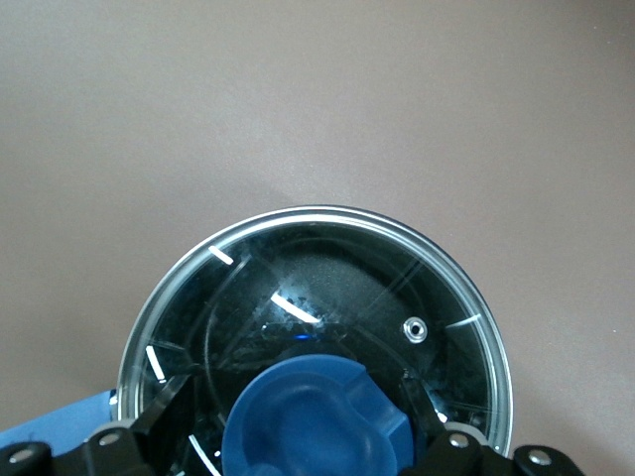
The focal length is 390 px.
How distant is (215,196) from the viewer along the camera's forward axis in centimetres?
25.6

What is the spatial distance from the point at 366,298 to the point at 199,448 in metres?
0.097

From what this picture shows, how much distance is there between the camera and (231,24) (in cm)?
26.2

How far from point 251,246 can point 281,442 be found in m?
0.083

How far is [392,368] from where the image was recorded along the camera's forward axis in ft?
0.552

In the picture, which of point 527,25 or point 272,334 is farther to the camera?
point 527,25

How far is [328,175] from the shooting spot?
25.8 centimetres

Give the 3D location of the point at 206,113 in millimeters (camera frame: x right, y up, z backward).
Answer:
(-77, 87, -259)

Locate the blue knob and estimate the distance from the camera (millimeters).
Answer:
[315,421], 124 millimeters

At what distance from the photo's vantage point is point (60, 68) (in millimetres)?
259

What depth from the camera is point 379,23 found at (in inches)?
10.36

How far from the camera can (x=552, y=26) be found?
264 mm

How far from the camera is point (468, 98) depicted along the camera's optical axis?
0.261 meters

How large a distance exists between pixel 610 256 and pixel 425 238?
0.576 feet

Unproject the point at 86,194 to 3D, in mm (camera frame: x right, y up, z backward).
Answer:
(-156, 32, -255)

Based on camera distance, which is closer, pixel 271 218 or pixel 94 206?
pixel 271 218

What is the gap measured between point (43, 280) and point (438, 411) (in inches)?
10.01

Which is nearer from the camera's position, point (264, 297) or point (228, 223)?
point (264, 297)
